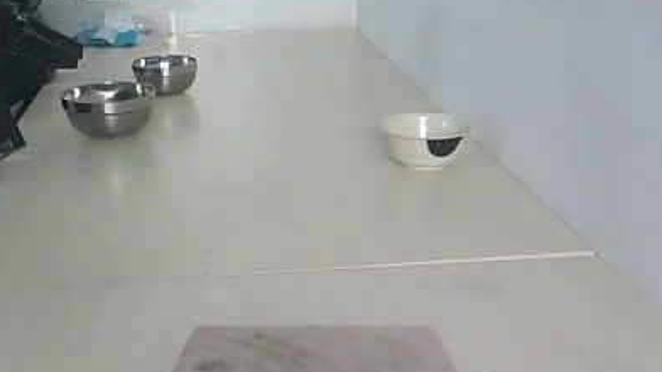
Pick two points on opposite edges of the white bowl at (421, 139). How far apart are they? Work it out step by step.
Physical size ≈ 10.3 cm
Edges: (387, 141), (463, 141)
Size in pixels = 463 - 387 = 76 px
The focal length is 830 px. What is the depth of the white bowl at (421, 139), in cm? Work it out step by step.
Depth = focal length × physical size / size in pixels = 830 × 10.3 / 76 = 112.5 cm
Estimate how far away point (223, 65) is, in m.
1.734
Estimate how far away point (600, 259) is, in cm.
85.7
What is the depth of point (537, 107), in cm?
100.3
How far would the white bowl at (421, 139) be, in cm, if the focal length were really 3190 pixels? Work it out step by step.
Depth = focal length × physical size / size in pixels = 3190 × 10.3 / 76 = 432.3 cm
